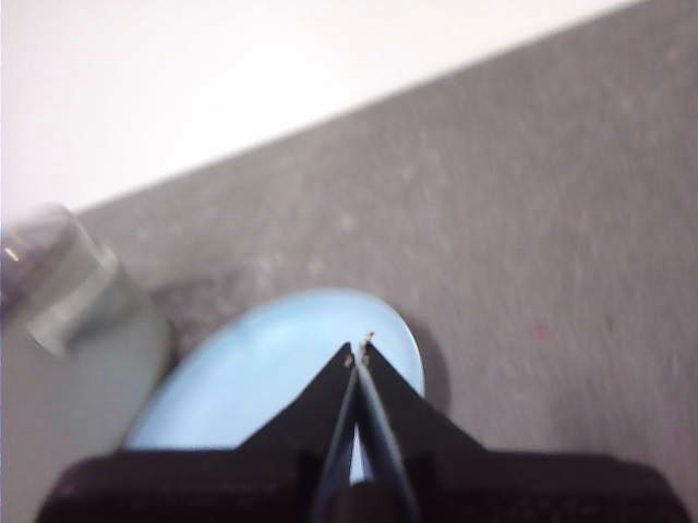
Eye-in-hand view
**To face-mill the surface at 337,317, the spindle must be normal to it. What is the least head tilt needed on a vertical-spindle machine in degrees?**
41 degrees

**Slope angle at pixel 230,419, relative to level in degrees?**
3 degrees

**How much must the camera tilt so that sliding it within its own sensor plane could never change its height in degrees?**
58 degrees

